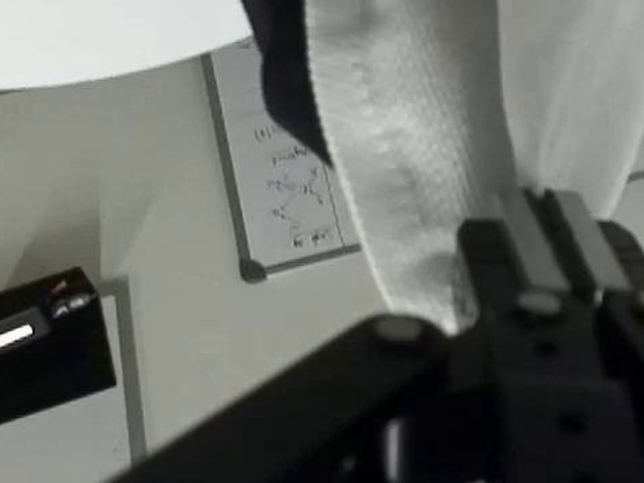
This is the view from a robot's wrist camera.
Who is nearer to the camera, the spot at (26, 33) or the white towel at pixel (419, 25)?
The white towel at pixel (419, 25)
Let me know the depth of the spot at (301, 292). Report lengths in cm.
168.6 centimetres
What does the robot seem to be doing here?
Handling a white cloth
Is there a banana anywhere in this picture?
No, there is no banana in view.
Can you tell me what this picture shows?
A dark gripper is up close to a white cloth, with a whiteboard bearing handwriting and a black box-like object in the background.
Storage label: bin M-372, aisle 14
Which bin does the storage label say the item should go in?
The label says it should go in bin M-372.
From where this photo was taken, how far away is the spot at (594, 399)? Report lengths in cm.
10.3 centimetres
